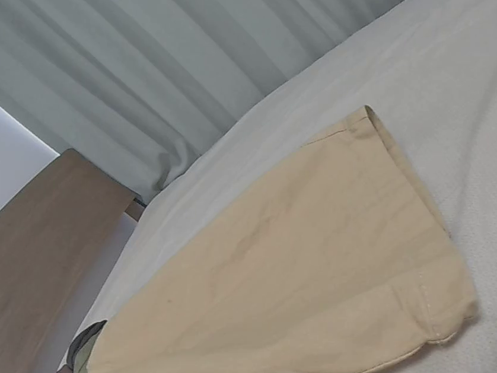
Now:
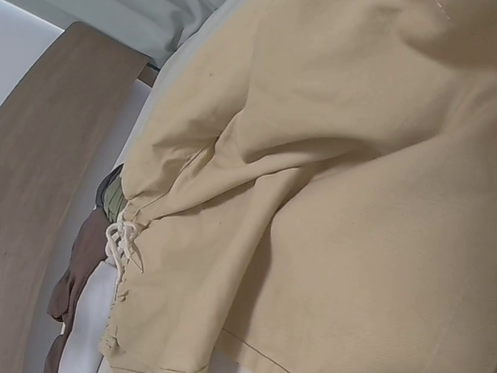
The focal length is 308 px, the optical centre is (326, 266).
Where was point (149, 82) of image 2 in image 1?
[134, 217]
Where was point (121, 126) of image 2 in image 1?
[103, 261]
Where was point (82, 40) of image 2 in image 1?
[74, 168]
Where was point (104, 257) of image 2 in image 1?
out of view
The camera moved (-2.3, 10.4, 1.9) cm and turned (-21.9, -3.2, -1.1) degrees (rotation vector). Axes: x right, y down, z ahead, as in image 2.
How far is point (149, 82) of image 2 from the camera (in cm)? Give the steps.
Match in image 1: (134, 217)
Lens distortion: too large to triangulate
Depth by eye ≈ 109.5 cm
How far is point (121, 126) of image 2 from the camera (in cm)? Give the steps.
Match in image 1: (103, 261)
Lens distortion: too large to triangulate
Depth by eye ≈ 98.5 cm
